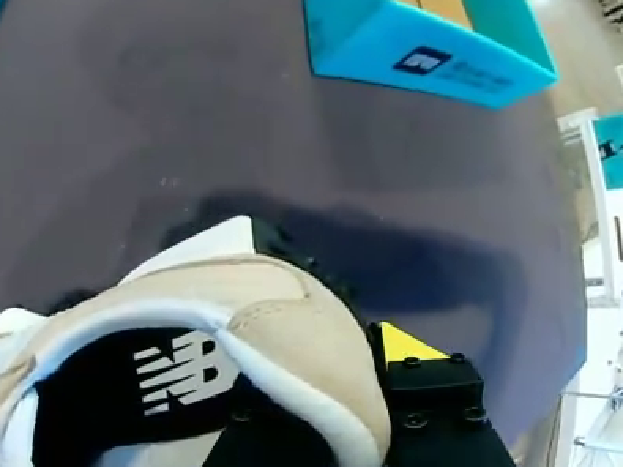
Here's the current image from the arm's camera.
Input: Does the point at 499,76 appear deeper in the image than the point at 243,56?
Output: yes
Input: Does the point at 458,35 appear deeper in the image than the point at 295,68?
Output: no
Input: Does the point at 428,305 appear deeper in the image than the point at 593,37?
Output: no
